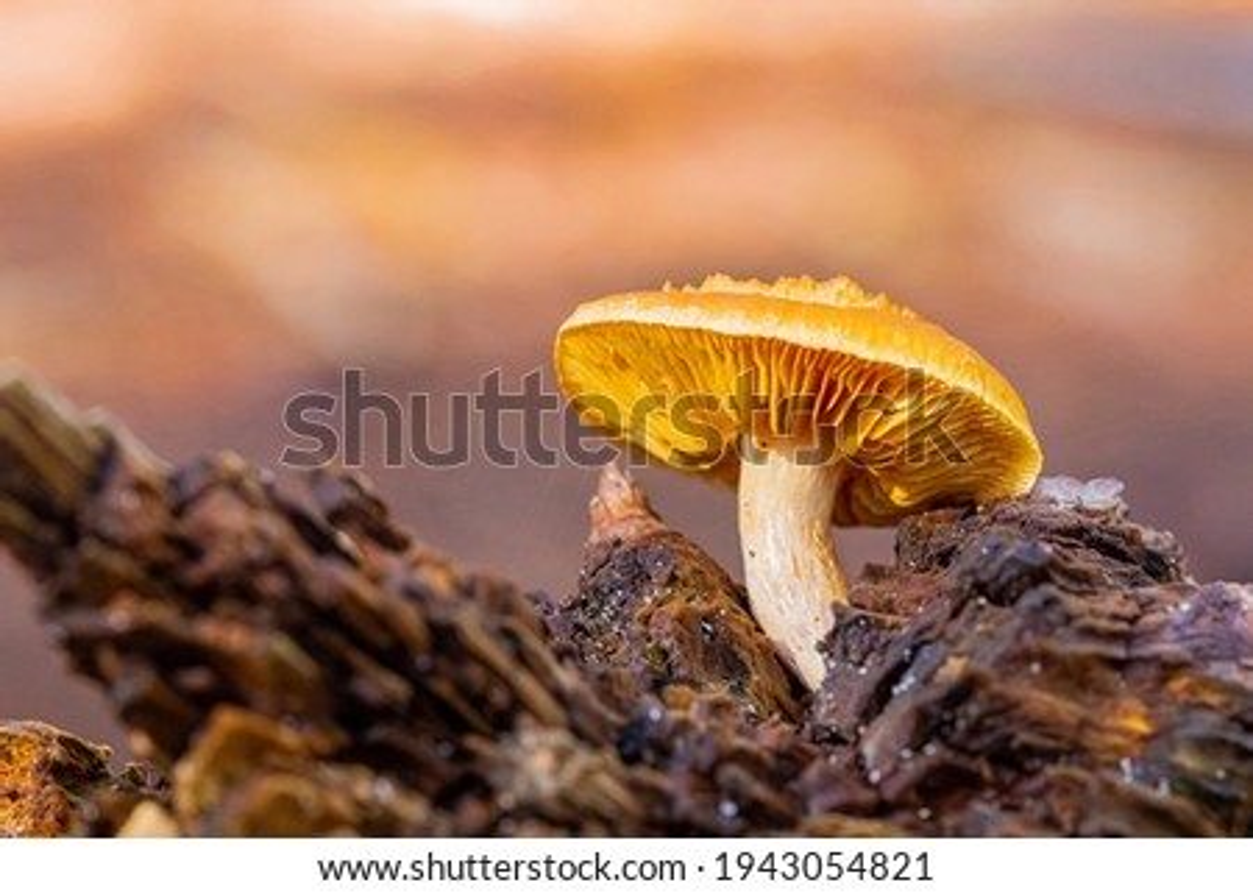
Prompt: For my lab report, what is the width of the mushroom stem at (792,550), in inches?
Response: approx. 0.3 inches

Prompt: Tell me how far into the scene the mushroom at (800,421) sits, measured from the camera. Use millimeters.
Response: approx. 153 millimeters

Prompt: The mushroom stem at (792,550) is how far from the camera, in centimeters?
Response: approx. 15.3 centimeters

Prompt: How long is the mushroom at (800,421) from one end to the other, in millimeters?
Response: approx. 40 millimeters

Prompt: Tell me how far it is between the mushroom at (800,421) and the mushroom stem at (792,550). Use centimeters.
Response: approx. 1.1 centimeters

